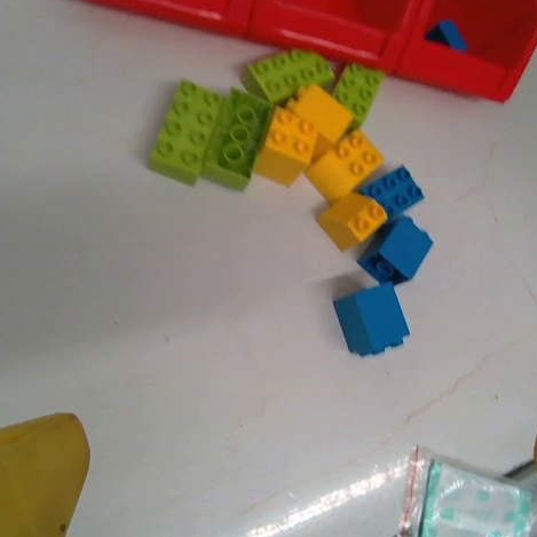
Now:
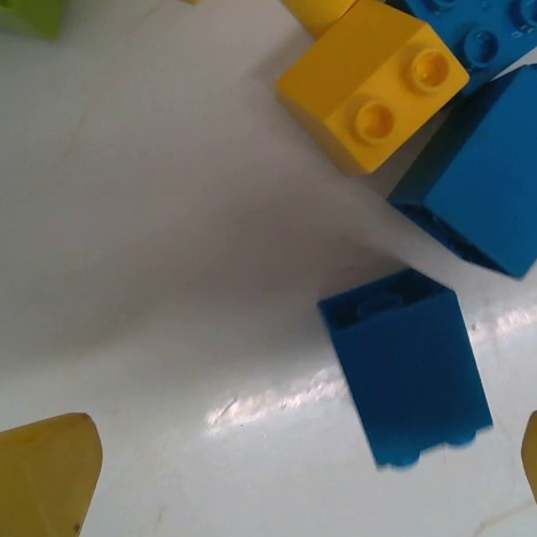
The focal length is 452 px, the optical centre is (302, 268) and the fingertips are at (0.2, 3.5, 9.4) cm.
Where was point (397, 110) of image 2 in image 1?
[370, 222]
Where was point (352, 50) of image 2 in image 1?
[351, 205]
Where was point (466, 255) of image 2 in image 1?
[387, 281]
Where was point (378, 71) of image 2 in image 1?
[362, 210]
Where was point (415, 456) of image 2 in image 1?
[382, 348]
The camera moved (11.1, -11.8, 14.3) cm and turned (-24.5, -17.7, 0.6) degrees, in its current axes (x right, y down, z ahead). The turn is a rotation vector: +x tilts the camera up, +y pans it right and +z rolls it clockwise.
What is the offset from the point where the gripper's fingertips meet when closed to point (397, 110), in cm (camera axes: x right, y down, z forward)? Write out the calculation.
Same point in image 1: (370, 222)
Lens distortion: small
With the camera's turn undone = (370, 222) rotated by (24.5, 17.7, -0.6) degrees = (551, -19)
Shift in x = 551 - 397 = 154 px
Pixels from centre = 551 - 302 = 249 px
Depth = (focal length * move right - pixels from centre * move ahead) / shift = (452 * 11.1 - 249 * 14.3) / 154 = (5017.2 - 3560.7) / 154 = 1456.5 / 154 = 9.5 cm
Right of the camera = (x - centre x) * depth / focal length = (397 - 302) * 9.5 / 452 = 2.0 cm
Down from the camera = (y - centre y) * depth / focal length = (110 - 268) * 9.5 / 452 = -3.3 cm
From the fingertips = (right, down, depth) - fingertips = (2.0, -3.3, 9.5) - (0.2, 3.5, 9.4) = (1.8, -6.8, 0.1) cm
Between the fingers? no
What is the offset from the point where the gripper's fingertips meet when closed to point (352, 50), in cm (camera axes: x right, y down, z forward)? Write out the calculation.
Same point in image 1: (351, 205)
Lens distortion: small
With the camera's turn undone = (351, 205) rotated by (24.5, 17.7, -0.6) degrees = (527, -41)
Shift in x = 527 - 352 = 175 px
Pixels from centre = 527 - 302 = 225 px
Depth = (focal length * move right - pixels from centre * move ahead) / shift = (452 * 11.1 - 225 * 14.3) / 175 = (5017.2 - 3217.5) / 175 = 1799.7 / 175 = 10.3 cm
Right of the camera = (x - centre x) * depth / focal length = (352 - 302) * 10.3 / 452 = 1.1 cm
Down from the camera = (y - centre y) * depth / focal length = (50 - 268) * 10.3 / 452 = -5.0 cm
From the fingertips = (right, down, depth) - fingertips = (1.1, -5.0, 10.3) - (0.2, 3.5, 9.4) = (0.9, -8.5, 0.9) cm
Between the fingers? no
